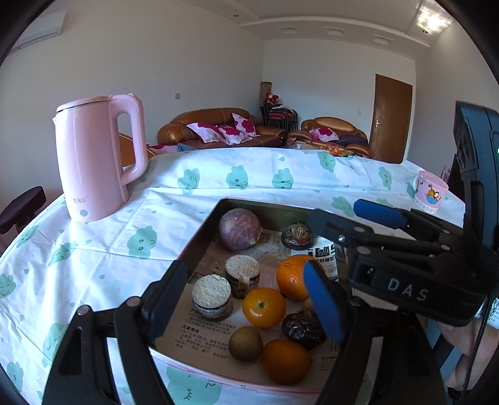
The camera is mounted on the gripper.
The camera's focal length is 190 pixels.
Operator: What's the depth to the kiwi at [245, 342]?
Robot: Roughly 5 in.
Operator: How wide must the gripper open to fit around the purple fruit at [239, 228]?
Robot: Roughly 2 in.
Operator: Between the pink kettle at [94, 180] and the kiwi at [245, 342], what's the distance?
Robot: Roughly 13 in.
